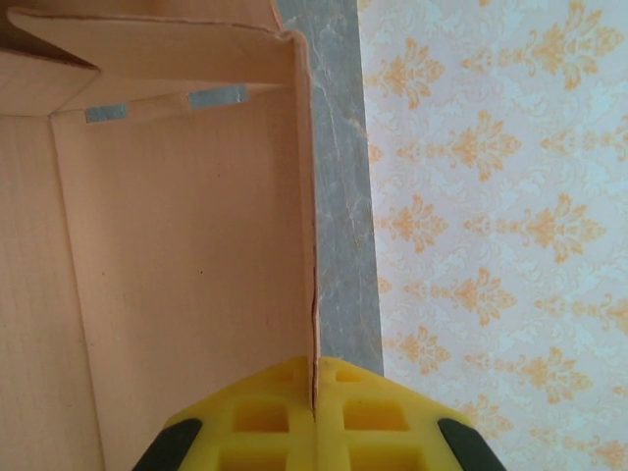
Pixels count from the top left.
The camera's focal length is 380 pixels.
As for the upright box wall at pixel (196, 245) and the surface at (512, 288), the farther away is the surface at (512, 288).
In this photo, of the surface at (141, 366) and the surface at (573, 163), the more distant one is the surface at (573, 163).
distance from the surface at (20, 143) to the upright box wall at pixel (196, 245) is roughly six centimetres
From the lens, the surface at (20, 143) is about eleven centimetres away.
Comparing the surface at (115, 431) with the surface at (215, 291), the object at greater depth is the surface at (115, 431).
